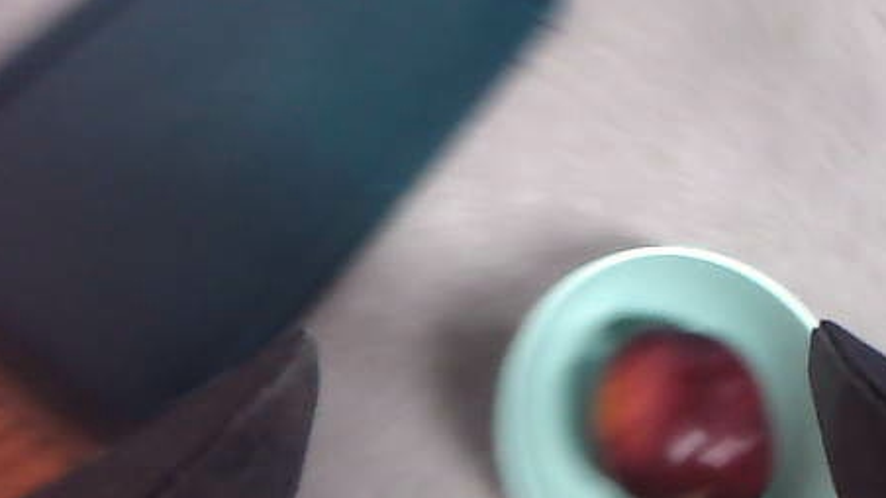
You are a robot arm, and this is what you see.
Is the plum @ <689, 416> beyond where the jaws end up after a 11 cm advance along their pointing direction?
Yes.
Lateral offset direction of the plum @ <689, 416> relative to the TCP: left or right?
With respect to the fingers, the plum @ <689, 416> is located on the right.
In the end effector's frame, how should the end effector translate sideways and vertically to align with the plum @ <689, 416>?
Aligning the claw with the plum @ <689, 416> in the gripper frame takes 3.9 cm right and 12.1 cm down.
